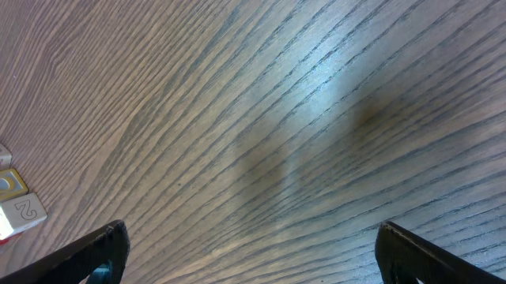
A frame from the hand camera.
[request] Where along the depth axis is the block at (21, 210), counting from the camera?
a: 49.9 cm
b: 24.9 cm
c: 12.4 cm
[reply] b
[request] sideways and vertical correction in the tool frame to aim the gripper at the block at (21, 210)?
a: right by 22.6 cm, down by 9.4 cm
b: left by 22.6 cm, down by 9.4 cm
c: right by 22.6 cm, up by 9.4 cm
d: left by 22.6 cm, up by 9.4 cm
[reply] b
